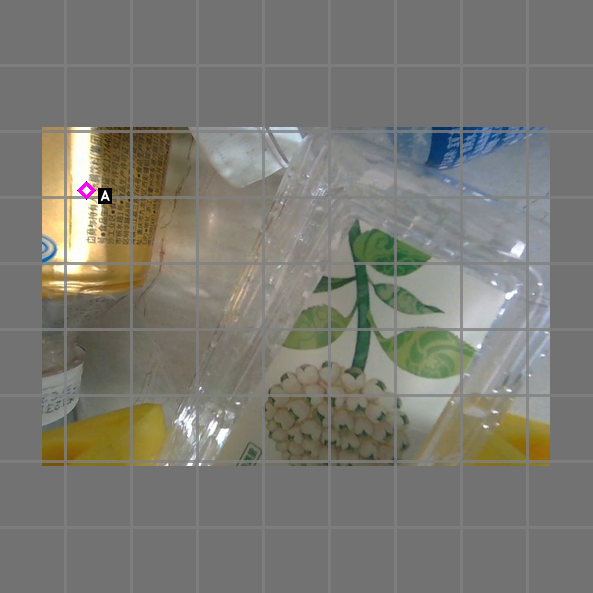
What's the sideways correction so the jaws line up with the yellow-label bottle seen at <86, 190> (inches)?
left: 2 inches
